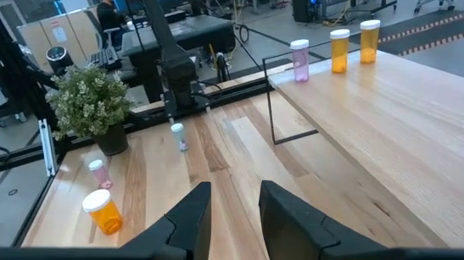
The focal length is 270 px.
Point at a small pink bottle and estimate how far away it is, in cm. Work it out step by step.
Position in the image: (97, 167)
Edges: (93, 160), (108, 188)
Apparent size = √((108 - 93)² + (188 - 160)²) = 32 px
Actual size ≈ 6.7 cm
Depth = focal length × actual size / apparent size = 270 × 6.7 / 32 = 56.5 cm
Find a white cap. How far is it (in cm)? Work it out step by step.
Position in the image: (97, 200)
Edges: (83, 208), (109, 193)
Apparent size = √((109 - 83)² + (208 - 193)²) = 30 px
Actual size ≈ 4.6 cm
Depth = focal length × actual size / apparent size = 270 × 4.6 / 30 = 41.4 cm
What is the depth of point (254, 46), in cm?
410.9
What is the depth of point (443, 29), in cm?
306.3
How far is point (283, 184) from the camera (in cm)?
46.6
